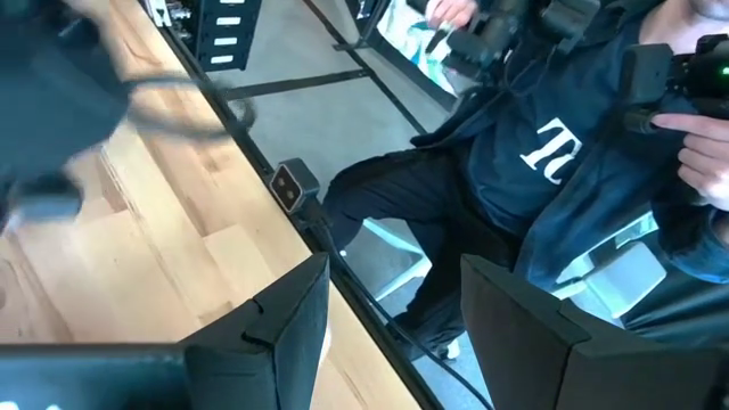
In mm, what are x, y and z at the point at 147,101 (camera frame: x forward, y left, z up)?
(432, 259, 126)

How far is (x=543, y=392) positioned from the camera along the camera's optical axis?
6.5cm

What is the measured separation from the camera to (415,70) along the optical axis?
2.272 metres

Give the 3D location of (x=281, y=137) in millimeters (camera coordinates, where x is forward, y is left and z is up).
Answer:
(1630, 375, 314)

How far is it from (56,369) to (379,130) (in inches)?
78.15

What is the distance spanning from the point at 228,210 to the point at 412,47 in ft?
6.887

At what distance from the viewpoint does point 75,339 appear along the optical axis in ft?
0.928

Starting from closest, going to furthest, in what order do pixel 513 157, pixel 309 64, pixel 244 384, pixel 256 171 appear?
pixel 244 384 < pixel 256 171 < pixel 513 157 < pixel 309 64

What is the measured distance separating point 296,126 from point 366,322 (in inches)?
56.80

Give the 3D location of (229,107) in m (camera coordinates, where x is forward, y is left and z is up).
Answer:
(0.480, 0.179, 0.132)

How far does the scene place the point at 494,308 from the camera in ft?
0.269

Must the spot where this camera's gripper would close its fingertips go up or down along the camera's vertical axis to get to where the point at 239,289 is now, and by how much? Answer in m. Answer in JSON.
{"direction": "down", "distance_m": 0.060}

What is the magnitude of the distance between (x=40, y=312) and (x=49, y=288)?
1.9cm

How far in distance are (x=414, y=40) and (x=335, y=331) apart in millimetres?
2155

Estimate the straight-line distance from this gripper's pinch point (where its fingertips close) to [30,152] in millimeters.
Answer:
175

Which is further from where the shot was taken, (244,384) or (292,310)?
(292,310)

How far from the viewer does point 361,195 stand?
0.943m

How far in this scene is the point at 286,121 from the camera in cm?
169.9

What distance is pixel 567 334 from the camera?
62mm

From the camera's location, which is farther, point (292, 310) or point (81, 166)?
point (81, 166)

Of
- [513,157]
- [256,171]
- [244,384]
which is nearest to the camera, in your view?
[244,384]

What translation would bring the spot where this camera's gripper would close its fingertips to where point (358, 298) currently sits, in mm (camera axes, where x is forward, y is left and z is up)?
(298, 20, -81)

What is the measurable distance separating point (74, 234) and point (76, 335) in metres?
0.091

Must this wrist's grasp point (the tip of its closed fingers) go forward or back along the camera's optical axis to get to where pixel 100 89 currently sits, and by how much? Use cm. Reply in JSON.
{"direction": "forward", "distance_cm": 3.7}

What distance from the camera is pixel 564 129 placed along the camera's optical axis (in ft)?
2.101

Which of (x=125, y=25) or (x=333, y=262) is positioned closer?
(x=333, y=262)

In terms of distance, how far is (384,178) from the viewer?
920mm
